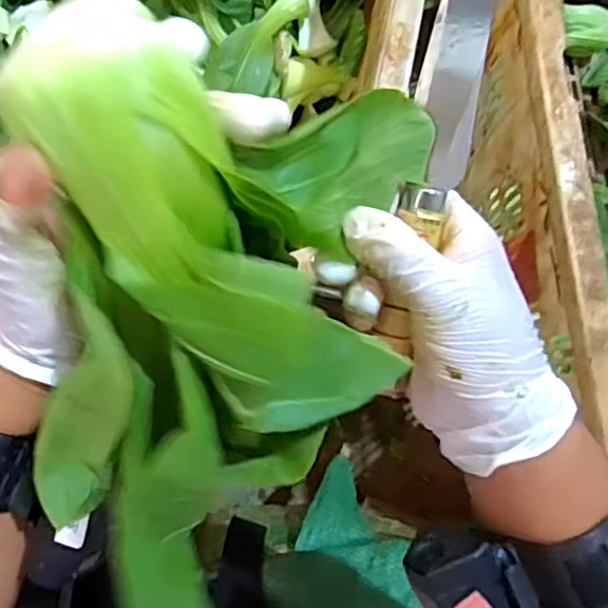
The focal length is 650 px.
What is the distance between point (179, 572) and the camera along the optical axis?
0.25 m

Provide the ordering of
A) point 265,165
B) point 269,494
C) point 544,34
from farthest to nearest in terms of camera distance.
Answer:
point 269,494, point 544,34, point 265,165

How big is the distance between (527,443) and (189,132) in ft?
0.58

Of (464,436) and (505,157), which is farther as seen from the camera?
(505,157)

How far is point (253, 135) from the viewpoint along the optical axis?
0.23 metres

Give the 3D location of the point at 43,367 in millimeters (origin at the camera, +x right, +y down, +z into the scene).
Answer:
(-103, 25, 253)

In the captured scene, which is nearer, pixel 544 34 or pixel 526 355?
pixel 526 355

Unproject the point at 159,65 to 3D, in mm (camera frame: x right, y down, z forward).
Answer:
(-44, -73, 192)

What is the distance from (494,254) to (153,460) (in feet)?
0.54

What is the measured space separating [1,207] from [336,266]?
12.9 centimetres

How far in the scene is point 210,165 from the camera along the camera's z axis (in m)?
0.22

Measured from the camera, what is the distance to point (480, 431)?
273mm

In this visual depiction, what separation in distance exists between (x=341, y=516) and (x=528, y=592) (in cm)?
29.1

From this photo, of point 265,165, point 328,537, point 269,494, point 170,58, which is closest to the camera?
point 170,58

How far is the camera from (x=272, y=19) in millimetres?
591

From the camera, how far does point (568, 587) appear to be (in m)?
0.28

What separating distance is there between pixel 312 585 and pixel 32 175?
413mm

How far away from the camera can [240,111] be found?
0.749 ft

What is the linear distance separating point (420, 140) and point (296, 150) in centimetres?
5.2

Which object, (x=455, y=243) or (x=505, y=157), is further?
(x=505, y=157)

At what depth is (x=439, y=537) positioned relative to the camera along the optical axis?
0.29 m

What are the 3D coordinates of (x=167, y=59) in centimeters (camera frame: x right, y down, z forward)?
(-4.2, -7.5, 19.5)

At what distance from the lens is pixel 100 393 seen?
228mm
